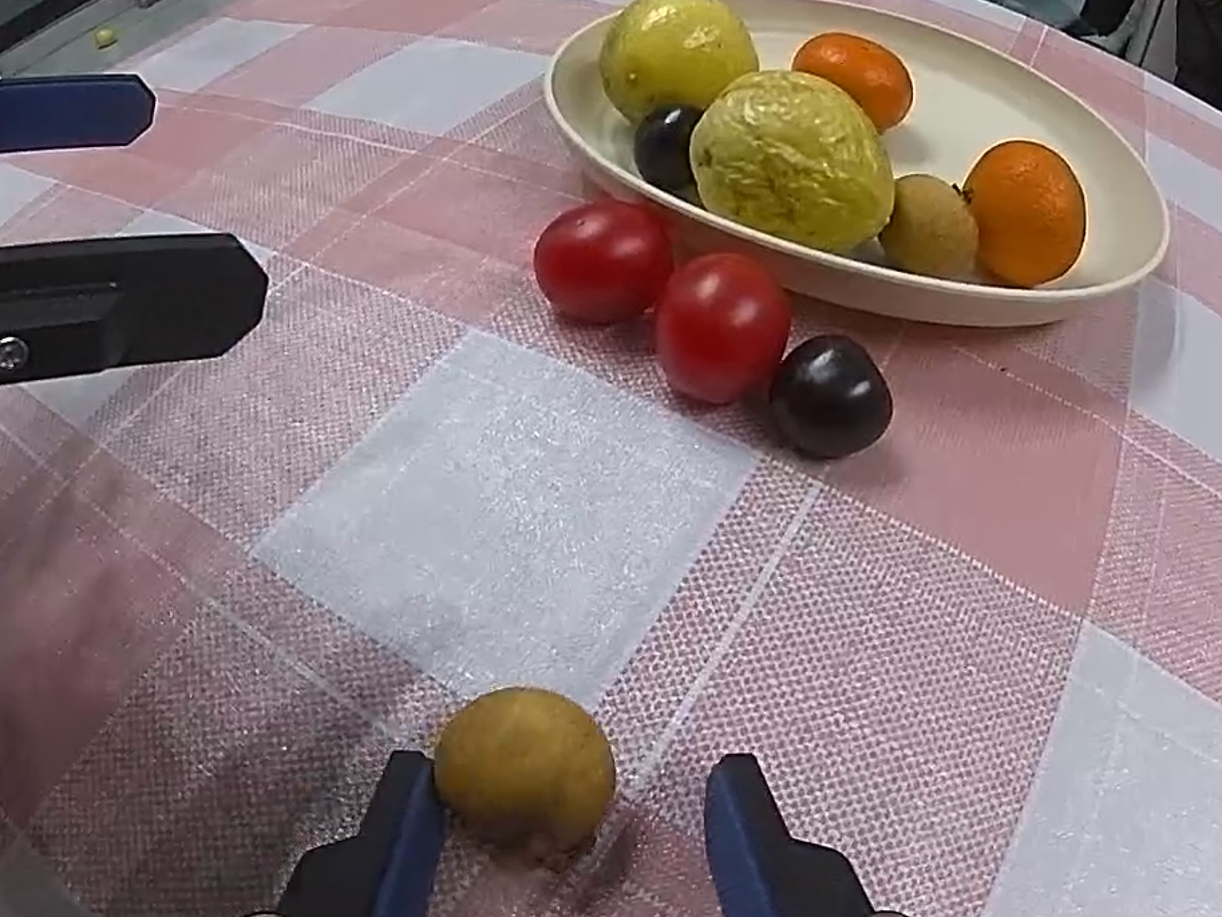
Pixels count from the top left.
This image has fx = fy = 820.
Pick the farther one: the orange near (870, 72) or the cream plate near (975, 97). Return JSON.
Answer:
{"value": "cream plate"}
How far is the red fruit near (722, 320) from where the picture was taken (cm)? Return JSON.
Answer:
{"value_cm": 15}
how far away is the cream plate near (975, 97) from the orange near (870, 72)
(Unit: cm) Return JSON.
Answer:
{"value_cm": 7}
